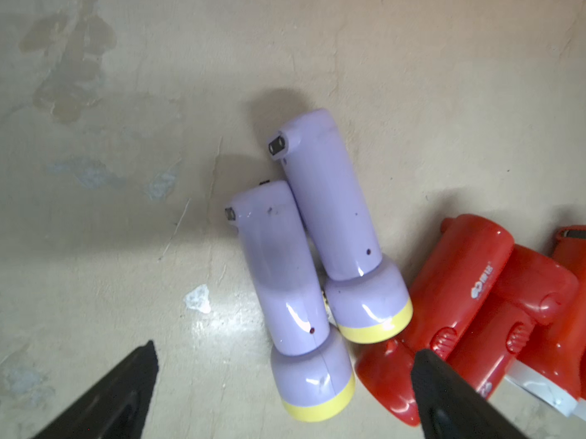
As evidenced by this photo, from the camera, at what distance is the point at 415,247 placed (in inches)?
7.69

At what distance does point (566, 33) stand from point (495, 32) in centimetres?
5.6

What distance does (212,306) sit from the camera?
17.6 cm

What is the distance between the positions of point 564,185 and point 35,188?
13.71 inches

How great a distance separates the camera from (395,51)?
0.176 meters

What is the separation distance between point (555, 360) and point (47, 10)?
0.347m

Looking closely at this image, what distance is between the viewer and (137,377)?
0.083 metres

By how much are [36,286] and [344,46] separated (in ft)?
0.739

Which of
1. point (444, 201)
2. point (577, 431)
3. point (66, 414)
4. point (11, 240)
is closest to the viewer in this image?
point (66, 414)

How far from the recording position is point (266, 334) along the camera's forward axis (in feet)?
0.606

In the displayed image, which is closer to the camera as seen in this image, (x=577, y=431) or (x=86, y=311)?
(x=86, y=311)

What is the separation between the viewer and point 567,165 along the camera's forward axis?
0.683 ft

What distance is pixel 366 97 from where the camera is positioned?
0.579 feet

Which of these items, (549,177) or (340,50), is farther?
(549,177)

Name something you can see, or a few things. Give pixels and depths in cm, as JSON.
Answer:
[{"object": "table", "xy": [72, 180], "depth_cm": 15.4}]

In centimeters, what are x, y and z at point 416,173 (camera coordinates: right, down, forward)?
(8.2, -3.0, 18.8)

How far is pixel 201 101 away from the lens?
0.526 ft

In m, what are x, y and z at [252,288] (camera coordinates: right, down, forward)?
(-0.026, 0.041, 0.179)
